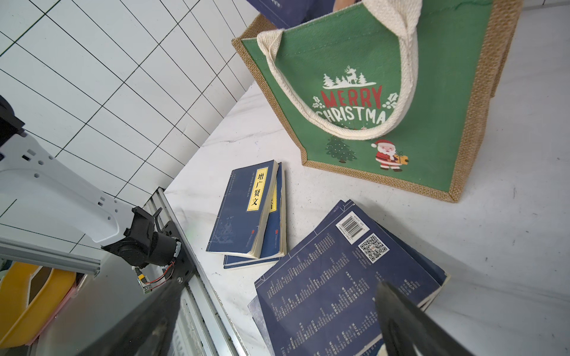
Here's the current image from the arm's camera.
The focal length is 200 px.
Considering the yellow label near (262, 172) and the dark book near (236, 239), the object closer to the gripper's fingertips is the dark book.
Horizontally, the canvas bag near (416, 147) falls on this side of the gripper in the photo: right
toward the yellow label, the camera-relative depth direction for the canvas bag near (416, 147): farther
